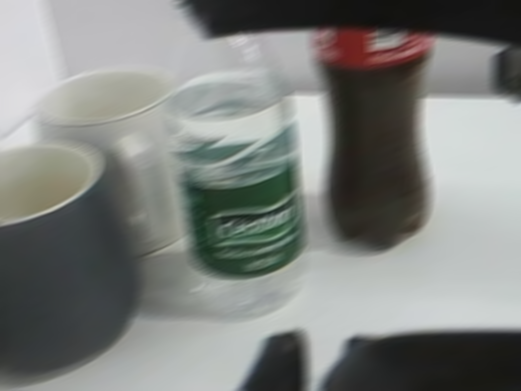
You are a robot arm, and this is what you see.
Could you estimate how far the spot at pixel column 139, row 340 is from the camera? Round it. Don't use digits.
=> Fifteen inches.
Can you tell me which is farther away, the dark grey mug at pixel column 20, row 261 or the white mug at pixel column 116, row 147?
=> The white mug.
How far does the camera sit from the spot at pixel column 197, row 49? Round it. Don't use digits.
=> Thirteen inches.
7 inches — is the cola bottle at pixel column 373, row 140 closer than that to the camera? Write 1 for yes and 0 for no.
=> 0
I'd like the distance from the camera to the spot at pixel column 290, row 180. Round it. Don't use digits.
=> Fourteen inches.
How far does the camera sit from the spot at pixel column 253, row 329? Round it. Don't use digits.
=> Fifteen inches.
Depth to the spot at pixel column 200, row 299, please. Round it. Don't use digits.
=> Sixteen inches.
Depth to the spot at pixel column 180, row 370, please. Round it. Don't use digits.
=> Fourteen inches.
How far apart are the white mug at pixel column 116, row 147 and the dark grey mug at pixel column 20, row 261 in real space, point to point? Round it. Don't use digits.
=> Four inches.
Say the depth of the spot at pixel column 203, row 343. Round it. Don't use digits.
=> Fifteen inches.
